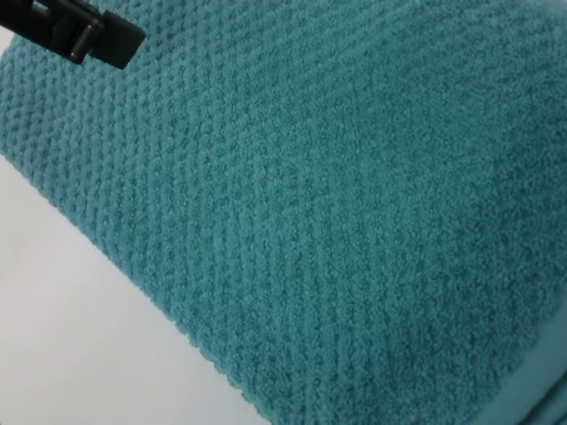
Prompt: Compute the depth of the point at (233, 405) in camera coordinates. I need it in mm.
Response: 228

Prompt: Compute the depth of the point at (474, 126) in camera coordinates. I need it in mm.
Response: 188

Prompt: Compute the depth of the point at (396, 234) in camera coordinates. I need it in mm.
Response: 189

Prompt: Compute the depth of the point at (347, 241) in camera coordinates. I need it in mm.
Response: 195

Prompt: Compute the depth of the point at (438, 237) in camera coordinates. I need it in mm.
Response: 184

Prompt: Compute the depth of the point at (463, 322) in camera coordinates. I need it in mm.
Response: 177

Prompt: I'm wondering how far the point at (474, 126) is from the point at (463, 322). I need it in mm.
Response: 66

